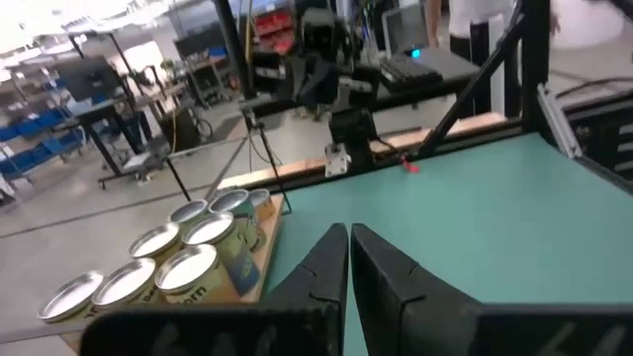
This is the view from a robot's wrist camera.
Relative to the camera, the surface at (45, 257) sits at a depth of 276.7 cm.
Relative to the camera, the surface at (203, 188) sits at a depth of 313.8 cm.
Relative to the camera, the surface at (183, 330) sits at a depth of 3.6 cm.
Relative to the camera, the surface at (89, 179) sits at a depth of 443.7 cm.
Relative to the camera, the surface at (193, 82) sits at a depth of 482.6 cm.
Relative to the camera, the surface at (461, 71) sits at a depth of 95.7 cm.
